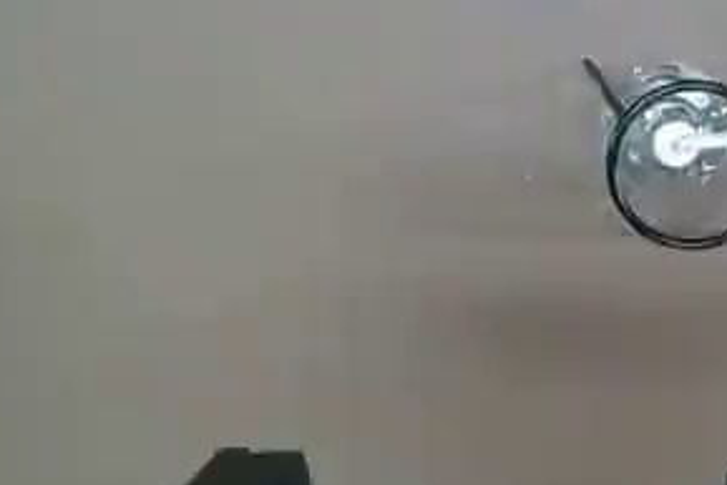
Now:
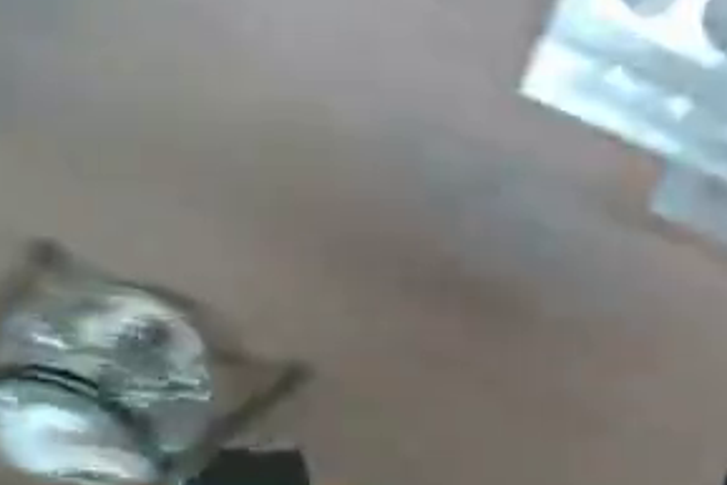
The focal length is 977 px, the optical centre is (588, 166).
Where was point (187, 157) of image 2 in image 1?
out of view
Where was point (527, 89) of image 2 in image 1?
out of view
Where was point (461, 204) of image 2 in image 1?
out of view
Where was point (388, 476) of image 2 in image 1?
out of view
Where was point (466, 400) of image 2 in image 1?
out of view
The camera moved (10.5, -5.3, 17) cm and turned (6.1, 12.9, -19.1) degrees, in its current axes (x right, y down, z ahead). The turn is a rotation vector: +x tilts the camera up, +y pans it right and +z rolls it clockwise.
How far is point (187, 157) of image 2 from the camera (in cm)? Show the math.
Match in image 1: out of view, so can't triangulate
Estimated depth ≈ 40.3 cm
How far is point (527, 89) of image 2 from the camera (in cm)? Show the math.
Match in image 1: out of view, so can't triangulate
Estimated depth ≈ 42.1 cm
